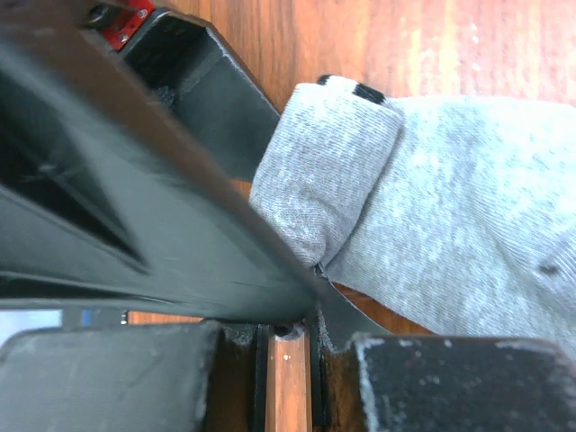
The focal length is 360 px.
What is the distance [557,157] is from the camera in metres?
0.11

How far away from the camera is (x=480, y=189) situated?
12.1cm

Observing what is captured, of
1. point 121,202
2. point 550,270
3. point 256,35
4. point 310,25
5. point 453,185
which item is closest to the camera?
point 121,202

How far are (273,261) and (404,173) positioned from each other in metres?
0.08

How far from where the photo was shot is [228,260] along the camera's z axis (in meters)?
0.07

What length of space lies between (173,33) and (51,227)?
90mm

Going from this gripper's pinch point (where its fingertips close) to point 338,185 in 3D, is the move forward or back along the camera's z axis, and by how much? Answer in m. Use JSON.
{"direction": "back", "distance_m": 0.021}

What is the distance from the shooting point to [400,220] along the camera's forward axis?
13.8 cm

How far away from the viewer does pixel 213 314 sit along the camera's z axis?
0.254ft

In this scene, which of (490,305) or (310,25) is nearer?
(490,305)

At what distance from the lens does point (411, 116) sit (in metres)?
0.14

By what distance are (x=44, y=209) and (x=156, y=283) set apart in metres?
0.02

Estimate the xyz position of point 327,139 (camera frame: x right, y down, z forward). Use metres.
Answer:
(0.011, -0.029, 0.125)

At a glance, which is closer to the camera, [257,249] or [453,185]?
[257,249]

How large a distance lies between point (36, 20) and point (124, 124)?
0.02m

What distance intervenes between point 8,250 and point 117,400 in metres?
0.06

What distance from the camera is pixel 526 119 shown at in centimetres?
11.2

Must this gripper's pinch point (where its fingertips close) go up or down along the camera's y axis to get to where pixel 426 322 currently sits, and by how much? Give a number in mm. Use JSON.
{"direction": "down", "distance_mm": 20}

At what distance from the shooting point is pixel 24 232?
0.07 meters

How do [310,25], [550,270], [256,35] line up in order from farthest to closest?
[256,35] → [310,25] → [550,270]

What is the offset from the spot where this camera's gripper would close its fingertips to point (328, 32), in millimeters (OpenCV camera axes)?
(17, -104, 11)

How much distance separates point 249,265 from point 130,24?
0.09m

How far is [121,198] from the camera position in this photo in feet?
0.21

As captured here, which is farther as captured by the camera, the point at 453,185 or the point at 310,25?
the point at 310,25

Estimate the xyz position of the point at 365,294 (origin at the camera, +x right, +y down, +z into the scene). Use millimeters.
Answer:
(30, 31, 150)

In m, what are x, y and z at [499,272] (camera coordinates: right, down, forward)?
(0.069, 0.017, 0.119)

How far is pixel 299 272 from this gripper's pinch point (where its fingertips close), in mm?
71
